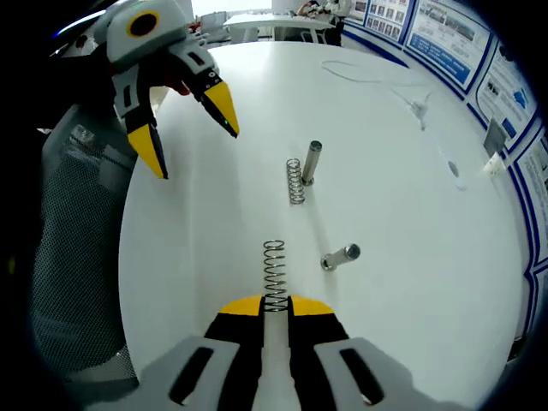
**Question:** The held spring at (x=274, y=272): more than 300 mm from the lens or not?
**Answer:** no

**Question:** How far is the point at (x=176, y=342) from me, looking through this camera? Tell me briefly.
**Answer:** Somewhere near 126 mm.

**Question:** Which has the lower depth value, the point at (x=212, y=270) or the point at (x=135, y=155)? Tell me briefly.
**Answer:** The point at (x=212, y=270), I think.

